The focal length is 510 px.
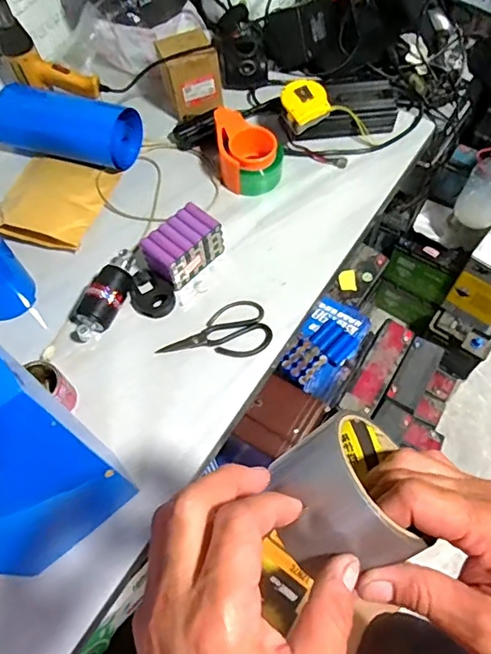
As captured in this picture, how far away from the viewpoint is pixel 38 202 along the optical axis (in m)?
0.837

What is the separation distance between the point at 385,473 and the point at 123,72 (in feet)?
3.299

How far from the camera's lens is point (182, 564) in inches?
9.54

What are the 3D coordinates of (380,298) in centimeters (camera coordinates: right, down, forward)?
(40.9, -8.5, 152.9)

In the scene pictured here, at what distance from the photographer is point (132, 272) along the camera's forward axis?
0.781m

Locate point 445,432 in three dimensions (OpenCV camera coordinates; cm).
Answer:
(56.7, 29.9, 143.0)

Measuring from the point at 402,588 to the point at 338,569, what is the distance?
0.040m

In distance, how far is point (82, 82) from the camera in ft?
3.032

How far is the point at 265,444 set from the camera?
859 millimetres

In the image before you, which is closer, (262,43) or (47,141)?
(47,141)

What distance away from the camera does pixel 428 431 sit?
122.9 centimetres

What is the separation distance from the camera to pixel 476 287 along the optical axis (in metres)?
1.231

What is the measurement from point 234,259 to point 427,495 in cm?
58.1

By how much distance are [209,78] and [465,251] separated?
0.769 metres

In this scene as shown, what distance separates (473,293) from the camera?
125.2 cm

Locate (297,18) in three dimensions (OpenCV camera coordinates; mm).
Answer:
(97, -574, 939)

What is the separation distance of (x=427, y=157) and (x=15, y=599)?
3.387 ft

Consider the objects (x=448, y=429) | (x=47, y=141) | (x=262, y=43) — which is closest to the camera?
(x=47, y=141)

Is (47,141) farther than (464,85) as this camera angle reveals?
No

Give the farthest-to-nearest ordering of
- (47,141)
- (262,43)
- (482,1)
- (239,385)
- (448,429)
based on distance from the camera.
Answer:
(448,429)
(482,1)
(262,43)
(47,141)
(239,385)

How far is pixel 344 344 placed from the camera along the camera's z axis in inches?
37.67

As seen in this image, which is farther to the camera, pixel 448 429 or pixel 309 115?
pixel 448 429

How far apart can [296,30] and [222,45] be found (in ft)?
0.487
